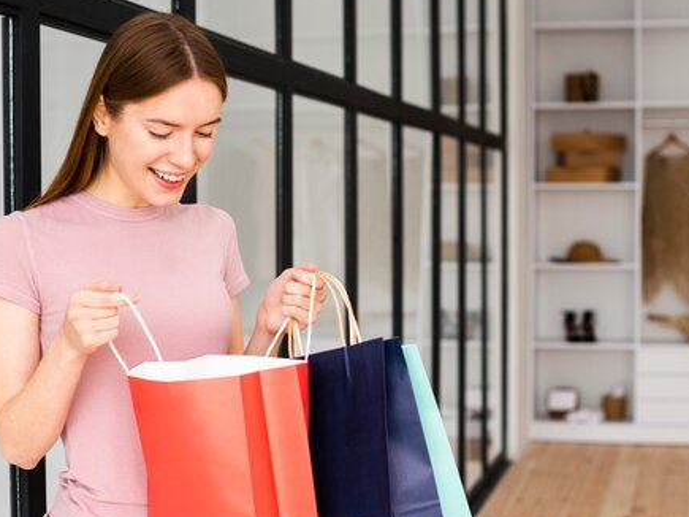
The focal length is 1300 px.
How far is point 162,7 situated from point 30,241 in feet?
2.78

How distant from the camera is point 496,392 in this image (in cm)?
547

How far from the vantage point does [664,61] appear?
6492mm

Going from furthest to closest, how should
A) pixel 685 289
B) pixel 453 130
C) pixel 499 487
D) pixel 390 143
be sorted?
pixel 685 289 > pixel 499 487 > pixel 453 130 > pixel 390 143

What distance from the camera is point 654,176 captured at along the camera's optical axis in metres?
6.34

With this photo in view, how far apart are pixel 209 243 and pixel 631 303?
5272mm

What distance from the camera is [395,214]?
3512mm

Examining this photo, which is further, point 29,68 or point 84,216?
point 29,68

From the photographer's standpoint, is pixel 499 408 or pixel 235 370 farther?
pixel 499 408

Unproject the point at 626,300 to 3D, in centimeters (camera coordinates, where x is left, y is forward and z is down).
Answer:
(-141, 647, 21)

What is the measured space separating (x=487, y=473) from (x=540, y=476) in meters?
0.37

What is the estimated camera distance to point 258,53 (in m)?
2.37

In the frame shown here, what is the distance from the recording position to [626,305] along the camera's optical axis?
6477mm

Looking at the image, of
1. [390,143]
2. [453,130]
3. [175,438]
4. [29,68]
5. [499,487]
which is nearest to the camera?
[175,438]

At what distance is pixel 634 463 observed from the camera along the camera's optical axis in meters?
5.66

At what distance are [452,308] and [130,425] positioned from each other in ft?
10.3

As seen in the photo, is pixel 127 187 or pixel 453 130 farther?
pixel 453 130

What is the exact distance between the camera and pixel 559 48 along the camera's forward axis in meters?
6.52

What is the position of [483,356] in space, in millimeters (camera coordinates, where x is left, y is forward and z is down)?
(-547, 5093, 382)

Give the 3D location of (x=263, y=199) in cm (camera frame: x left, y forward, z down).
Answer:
(15, 244, -11)

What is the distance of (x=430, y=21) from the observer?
398 centimetres

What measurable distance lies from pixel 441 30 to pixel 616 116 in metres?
2.53

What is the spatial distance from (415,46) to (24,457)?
8.93ft
